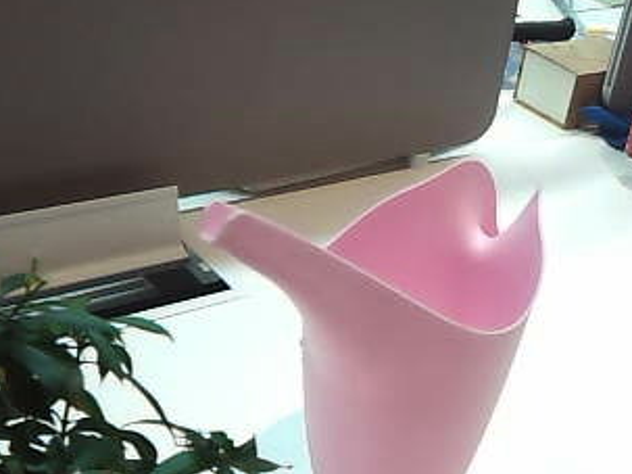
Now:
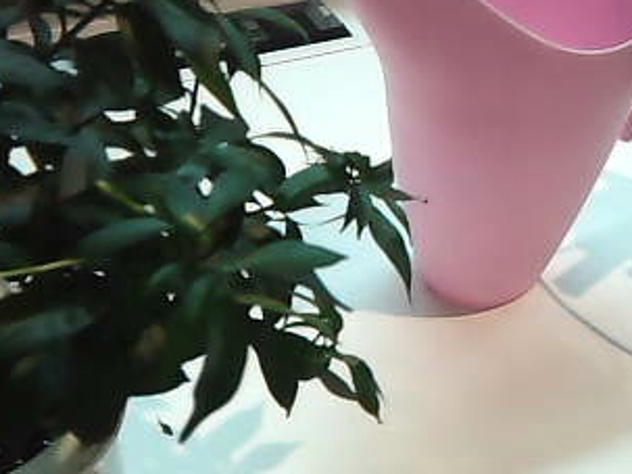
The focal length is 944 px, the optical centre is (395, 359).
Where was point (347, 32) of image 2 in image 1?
[226, 285]
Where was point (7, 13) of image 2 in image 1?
out of view
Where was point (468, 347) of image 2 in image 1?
out of view
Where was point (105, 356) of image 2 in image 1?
out of view
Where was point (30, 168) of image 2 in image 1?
out of view
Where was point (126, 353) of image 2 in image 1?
out of view
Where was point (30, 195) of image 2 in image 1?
out of view
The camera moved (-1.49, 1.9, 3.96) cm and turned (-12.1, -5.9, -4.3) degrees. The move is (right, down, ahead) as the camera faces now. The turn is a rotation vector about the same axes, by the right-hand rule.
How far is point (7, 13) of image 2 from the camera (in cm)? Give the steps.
Match in image 1: out of view, so can't triangulate
Depth by eye ≈ 20.7 cm
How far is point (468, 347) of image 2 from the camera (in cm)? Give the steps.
Match in image 1: out of view, so can't triangulate
Depth by eye ≈ 56.1 cm
